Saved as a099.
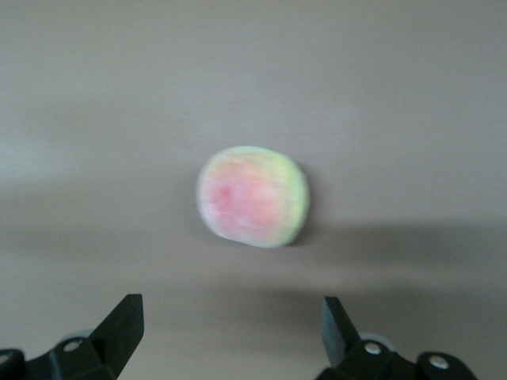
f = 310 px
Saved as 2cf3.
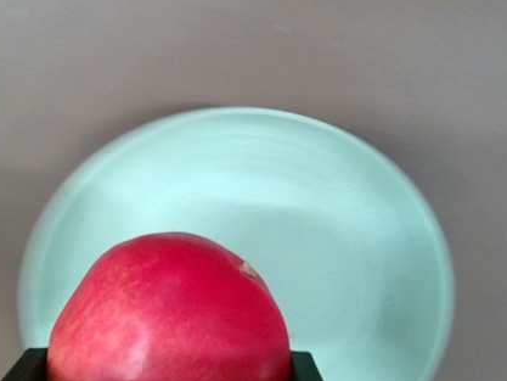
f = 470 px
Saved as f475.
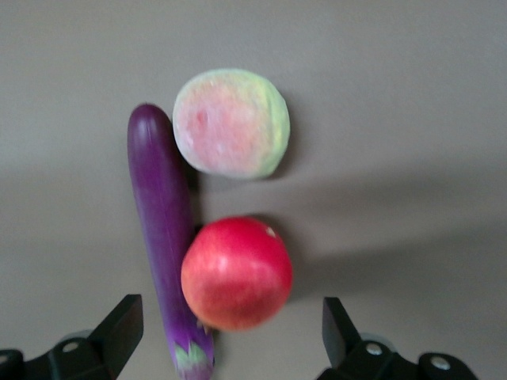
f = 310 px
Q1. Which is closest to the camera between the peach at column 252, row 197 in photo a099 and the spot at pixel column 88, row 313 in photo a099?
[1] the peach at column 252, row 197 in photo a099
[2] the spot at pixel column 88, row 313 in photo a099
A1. 1

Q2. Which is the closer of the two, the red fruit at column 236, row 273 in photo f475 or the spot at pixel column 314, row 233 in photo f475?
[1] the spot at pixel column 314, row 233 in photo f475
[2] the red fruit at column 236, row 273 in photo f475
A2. 2

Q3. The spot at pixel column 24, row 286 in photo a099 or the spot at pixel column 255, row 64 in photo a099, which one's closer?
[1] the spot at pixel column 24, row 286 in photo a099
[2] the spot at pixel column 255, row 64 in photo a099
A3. 2

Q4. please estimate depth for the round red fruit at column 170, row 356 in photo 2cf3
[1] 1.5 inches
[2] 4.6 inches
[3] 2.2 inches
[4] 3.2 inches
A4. 2

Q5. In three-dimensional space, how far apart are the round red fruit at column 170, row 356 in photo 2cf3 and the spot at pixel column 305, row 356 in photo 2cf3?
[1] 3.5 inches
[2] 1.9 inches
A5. 2

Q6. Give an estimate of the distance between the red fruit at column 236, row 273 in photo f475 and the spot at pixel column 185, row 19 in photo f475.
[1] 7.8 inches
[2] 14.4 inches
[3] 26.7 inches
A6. 1

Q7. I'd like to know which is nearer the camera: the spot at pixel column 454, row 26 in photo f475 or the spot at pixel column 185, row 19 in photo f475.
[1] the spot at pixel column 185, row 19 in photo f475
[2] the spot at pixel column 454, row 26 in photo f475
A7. 2

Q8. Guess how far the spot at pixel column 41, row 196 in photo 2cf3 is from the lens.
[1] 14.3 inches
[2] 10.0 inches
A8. 2

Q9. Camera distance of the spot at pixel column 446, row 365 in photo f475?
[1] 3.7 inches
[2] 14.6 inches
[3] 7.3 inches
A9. 1

